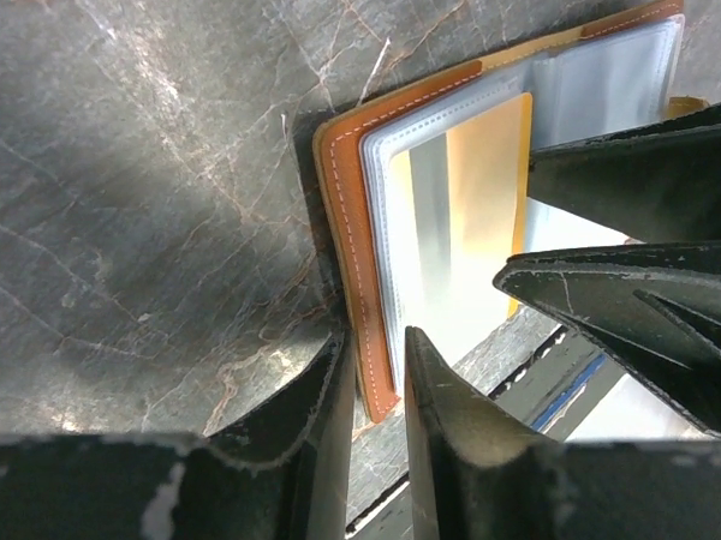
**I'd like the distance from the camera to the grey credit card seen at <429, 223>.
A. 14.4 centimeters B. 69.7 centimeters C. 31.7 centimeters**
A

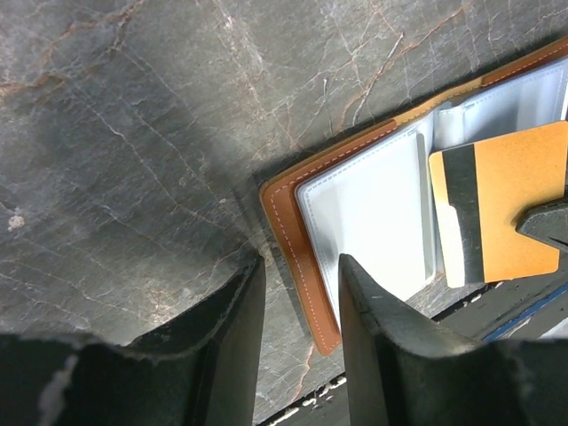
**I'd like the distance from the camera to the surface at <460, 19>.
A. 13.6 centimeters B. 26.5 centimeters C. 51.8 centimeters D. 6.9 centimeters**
A

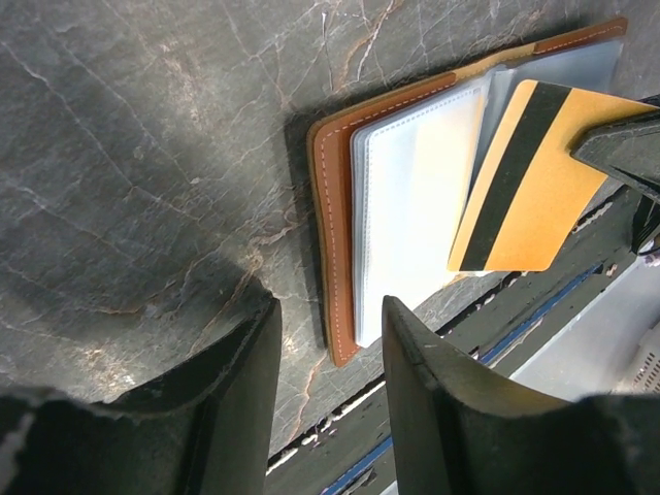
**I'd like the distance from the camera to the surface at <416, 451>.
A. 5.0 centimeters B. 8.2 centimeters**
B

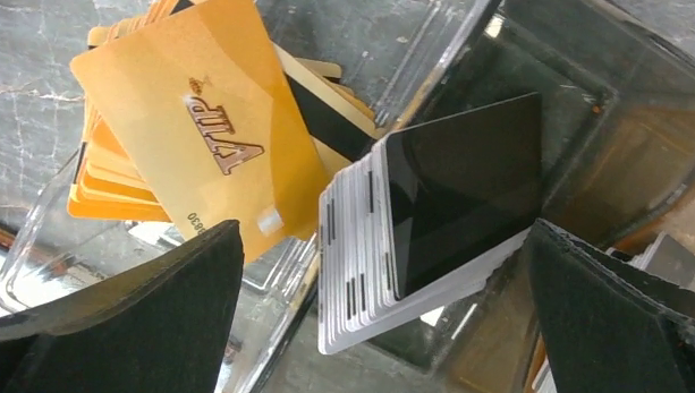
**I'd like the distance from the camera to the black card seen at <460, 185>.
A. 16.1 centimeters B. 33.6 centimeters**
A

